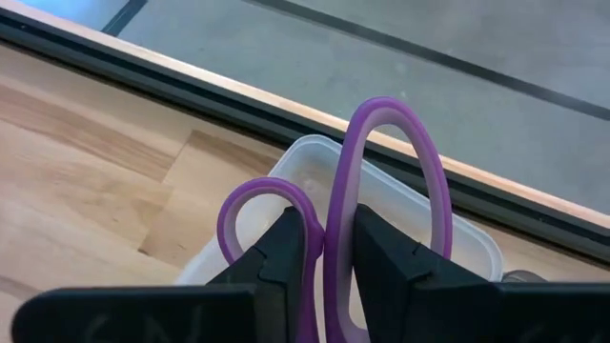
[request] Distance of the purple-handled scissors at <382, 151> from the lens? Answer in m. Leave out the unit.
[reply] 0.216
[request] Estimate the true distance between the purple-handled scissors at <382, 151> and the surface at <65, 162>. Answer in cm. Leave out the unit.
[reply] 22.1
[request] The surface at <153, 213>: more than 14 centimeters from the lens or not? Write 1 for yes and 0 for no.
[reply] 1
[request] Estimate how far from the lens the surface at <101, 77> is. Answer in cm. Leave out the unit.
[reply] 24.2
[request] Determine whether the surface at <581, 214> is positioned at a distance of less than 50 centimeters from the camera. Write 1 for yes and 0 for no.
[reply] 1
